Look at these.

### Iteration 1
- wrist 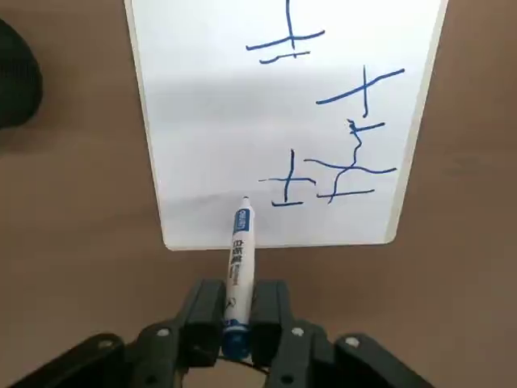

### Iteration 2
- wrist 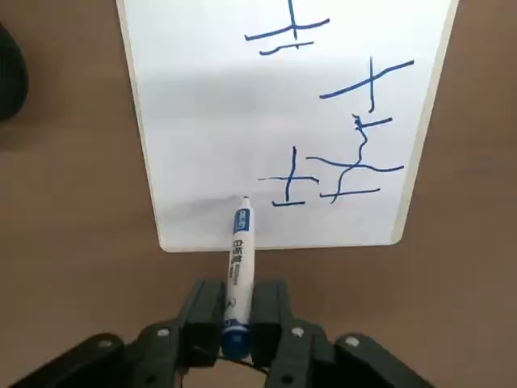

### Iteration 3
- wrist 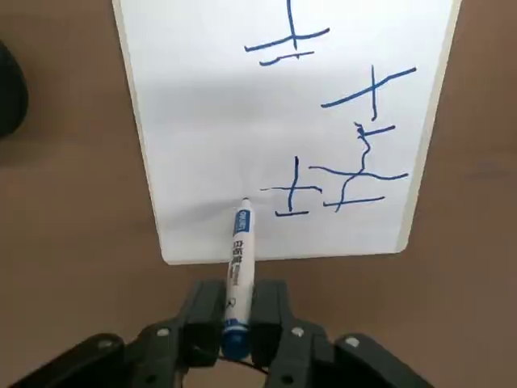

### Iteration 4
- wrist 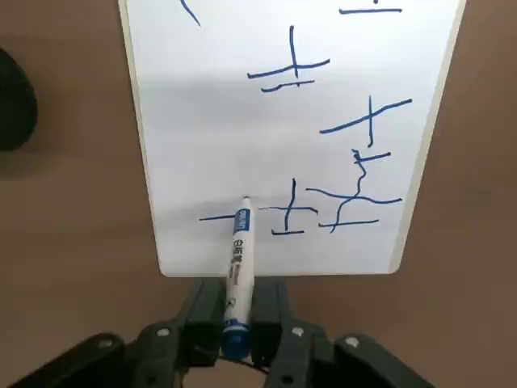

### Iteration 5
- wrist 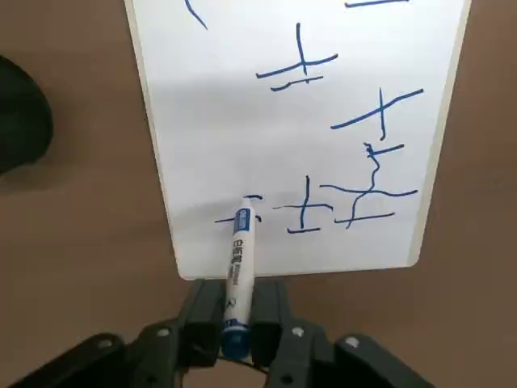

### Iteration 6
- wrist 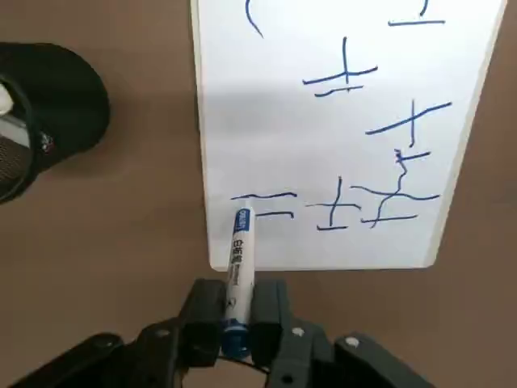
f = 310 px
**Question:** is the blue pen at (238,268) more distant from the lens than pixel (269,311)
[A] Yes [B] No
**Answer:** [A] Yes

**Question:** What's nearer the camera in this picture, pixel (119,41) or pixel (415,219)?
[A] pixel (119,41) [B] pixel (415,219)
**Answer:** [A] pixel (119,41)

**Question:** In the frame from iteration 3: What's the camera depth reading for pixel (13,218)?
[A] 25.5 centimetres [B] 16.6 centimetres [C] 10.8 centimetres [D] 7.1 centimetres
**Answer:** [A] 25.5 centimetres

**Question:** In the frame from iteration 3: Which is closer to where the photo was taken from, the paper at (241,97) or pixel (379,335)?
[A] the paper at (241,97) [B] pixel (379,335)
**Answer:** [A] the paper at (241,97)

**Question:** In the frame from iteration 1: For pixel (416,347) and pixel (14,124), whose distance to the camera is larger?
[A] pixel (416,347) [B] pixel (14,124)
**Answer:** [A] pixel (416,347)

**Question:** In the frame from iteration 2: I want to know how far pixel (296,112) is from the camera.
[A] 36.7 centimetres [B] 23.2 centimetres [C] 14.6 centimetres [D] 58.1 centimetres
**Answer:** [B] 23.2 centimetres

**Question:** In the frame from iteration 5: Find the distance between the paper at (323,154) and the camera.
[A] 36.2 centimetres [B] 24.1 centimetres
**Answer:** [B] 24.1 centimetres

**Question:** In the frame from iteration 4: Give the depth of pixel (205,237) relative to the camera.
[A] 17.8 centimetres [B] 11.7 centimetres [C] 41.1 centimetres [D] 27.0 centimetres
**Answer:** [D] 27.0 centimetres

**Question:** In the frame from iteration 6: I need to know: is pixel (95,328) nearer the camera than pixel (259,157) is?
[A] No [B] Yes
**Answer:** [A] No

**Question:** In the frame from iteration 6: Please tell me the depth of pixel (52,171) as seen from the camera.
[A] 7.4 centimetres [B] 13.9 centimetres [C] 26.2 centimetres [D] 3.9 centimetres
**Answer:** [C] 26.2 centimetres

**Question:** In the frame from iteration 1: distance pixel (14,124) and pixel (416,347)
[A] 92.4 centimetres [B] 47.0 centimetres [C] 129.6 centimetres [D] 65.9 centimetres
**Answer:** [B] 47.0 centimetres

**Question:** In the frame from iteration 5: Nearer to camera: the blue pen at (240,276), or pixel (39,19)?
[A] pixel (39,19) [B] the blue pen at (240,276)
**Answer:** [B] the blue pen at (240,276)

